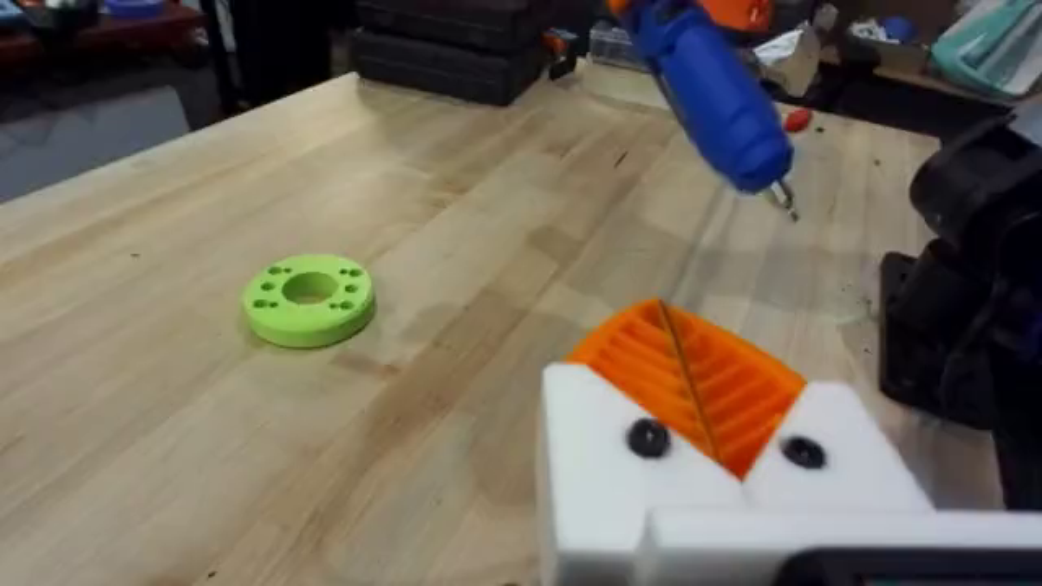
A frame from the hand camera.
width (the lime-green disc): 8.9 cm
